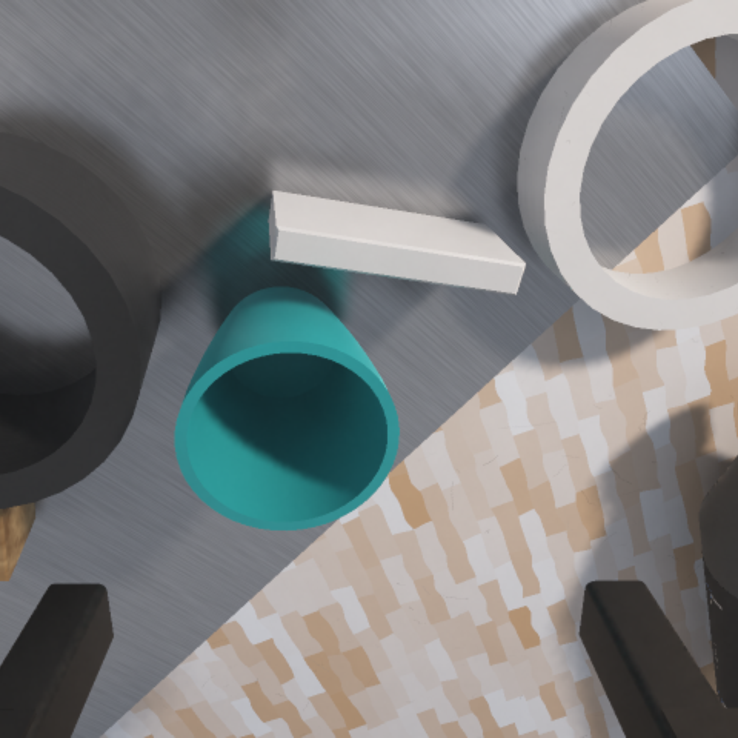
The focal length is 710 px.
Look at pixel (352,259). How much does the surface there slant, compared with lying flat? 0°
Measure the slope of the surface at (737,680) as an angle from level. 74°
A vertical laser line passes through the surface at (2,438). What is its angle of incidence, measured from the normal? 90°
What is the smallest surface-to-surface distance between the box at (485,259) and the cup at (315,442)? 14 millimeters
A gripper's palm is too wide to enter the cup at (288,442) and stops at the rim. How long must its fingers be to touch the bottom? 56 millimeters
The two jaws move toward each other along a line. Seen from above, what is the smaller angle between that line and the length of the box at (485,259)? 11°
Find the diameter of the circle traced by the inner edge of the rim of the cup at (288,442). 53 millimeters
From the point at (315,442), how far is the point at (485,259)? 78 millimeters
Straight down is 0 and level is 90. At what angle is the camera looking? 29°
